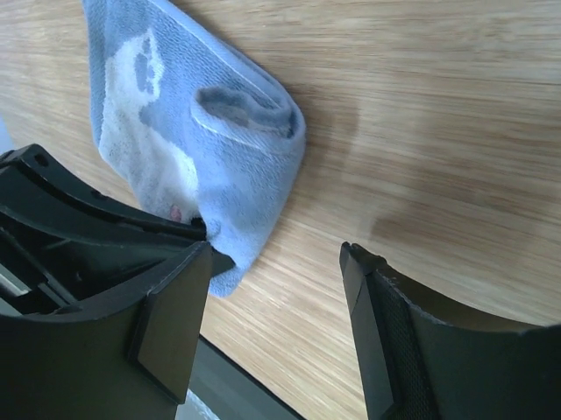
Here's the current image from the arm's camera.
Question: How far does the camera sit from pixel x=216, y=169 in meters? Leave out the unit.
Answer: 0.154

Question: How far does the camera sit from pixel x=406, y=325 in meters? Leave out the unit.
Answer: 0.076

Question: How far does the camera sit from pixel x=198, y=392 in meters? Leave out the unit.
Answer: 0.379

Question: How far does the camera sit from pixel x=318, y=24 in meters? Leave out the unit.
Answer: 0.132

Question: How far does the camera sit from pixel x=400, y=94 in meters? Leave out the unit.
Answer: 0.122

